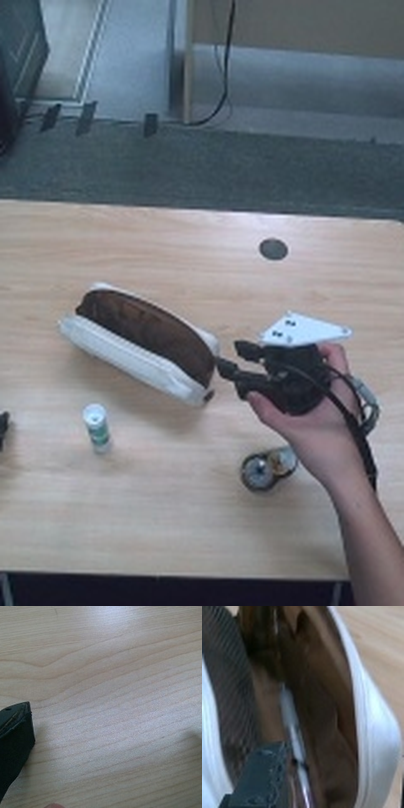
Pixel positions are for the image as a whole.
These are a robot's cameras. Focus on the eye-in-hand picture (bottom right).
Prompt: Report the depth value at point (x=306, y=620). Use cm. Round it. Digits only.
Response: 23

Prompt: What is the Euclidean distance between the pencil case at (x=208, y=715) and point (x=309, y=626) (cm)? Round it. Digits only.
Response: 9

Prompt: What's the depth of point (x=380, y=610) in this frame (cm)? Round it. Digits only.
Response: 39

Prompt: Quick one: point (x=301, y=610) or point (x=246, y=787), which is farther out from the camera?
Response: point (x=301, y=610)

Prompt: What's the as-the-crow-flies distance from point (x=301, y=610) to point (x=246, y=787) (cm)? Round it. Digits only.
Response: 17

